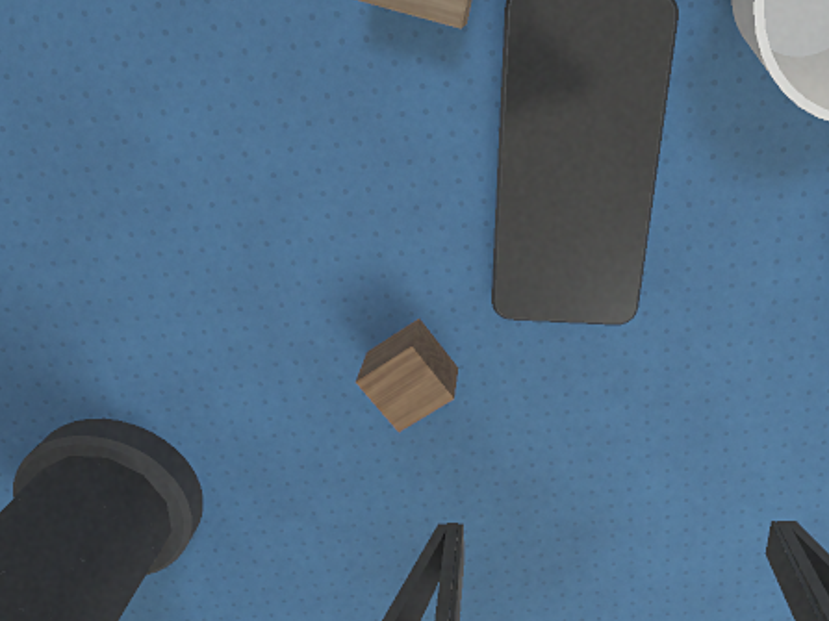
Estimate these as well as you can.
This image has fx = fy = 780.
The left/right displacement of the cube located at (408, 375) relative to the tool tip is 2.4 inches left.
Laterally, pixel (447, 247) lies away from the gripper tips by 1.7 inches left.
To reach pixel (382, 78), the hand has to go left.
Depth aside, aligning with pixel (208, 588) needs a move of 7.4 inches left and 9.4 inches down.
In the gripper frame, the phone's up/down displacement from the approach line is 0.3 inches up.
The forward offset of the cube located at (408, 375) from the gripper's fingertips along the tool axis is 8.7 inches.
